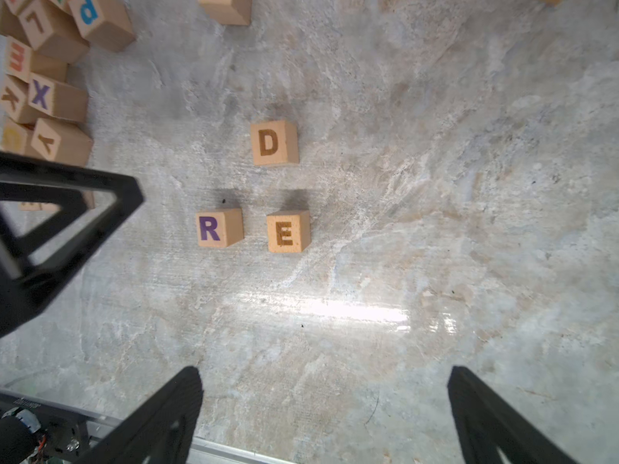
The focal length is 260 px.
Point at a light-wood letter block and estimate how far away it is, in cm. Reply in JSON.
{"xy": [218, 224], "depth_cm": 22.6}
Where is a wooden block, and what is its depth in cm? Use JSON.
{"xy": [288, 224], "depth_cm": 21.2}
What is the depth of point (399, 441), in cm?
26.0
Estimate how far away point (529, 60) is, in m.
0.18
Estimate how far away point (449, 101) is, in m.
0.20
